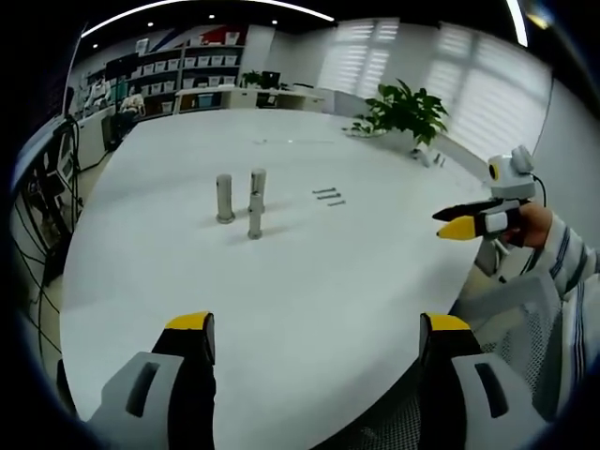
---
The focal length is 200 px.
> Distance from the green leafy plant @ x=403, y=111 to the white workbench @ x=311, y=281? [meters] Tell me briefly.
Best guess: 0.872 metres.
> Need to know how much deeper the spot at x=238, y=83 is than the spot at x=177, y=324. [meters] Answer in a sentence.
It's 3.611 metres deeper.
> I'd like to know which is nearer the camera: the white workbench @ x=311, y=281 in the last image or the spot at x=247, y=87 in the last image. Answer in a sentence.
The white workbench @ x=311, y=281 in the last image is in front.
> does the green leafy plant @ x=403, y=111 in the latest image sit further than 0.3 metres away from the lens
yep
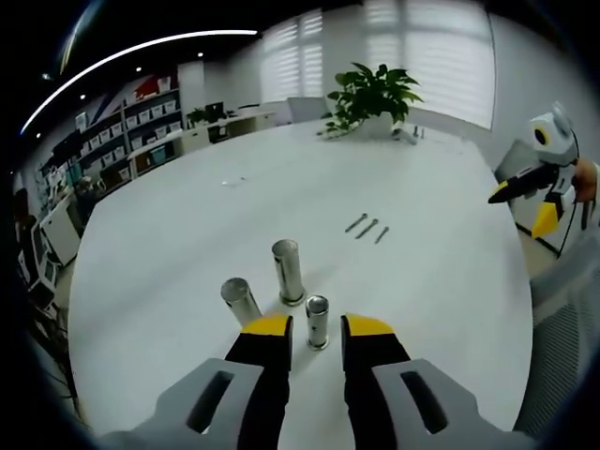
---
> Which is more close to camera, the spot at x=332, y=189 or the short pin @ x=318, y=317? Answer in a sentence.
The short pin @ x=318, y=317 sits closer.
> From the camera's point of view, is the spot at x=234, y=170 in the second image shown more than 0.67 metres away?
nope
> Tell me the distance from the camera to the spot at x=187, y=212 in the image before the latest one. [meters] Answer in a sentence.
It's roughly 0.249 metres from the lens.
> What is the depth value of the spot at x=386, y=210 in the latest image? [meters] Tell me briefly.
Estimated at 0.305 metres.
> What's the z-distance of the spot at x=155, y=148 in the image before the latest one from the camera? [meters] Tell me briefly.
0.382 metres or so.
